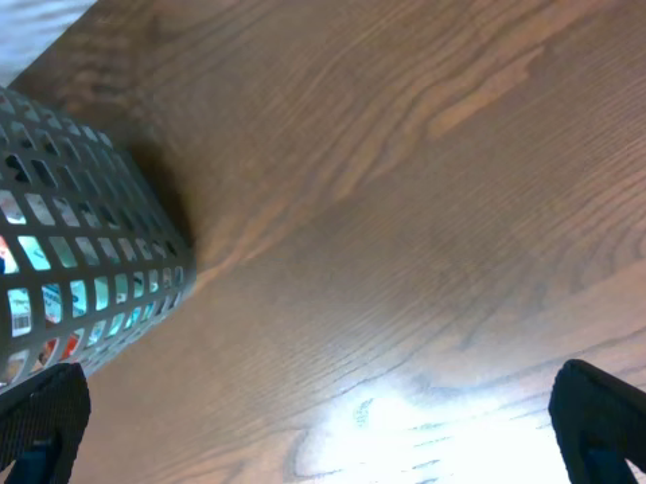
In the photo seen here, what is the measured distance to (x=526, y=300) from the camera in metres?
0.387

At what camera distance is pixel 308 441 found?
0.450 m

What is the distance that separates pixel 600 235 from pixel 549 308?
75mm

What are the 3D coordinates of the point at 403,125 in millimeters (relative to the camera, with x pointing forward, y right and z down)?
(412, 76, -110)

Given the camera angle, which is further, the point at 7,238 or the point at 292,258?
the point at 292,258

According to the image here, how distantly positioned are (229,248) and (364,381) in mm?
195

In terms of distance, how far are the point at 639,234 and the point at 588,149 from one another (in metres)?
0.082

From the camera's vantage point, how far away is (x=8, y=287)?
0.225 m

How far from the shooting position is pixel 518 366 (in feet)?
1.284

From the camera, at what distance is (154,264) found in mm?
386

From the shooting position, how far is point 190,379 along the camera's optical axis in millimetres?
486

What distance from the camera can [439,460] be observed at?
1.358 ft

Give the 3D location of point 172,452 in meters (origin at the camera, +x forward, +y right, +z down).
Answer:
(0.496, -0.171, 0.240)

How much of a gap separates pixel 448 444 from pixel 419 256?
18.0 cm

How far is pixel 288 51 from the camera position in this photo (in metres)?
0.441

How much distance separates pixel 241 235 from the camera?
0.463 m

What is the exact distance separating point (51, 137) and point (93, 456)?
392mm

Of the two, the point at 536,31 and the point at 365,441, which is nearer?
the point at 536,31

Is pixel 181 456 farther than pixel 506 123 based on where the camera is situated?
Yes

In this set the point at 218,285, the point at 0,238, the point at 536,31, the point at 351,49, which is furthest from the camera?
the point at 218,285

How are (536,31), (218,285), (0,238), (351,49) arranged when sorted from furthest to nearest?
(218,285) → (351,49) → (536,31) → (0,238)

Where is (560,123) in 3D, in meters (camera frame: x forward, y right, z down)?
(0.375, 0.205, -0.103)

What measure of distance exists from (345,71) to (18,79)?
0.422 metres
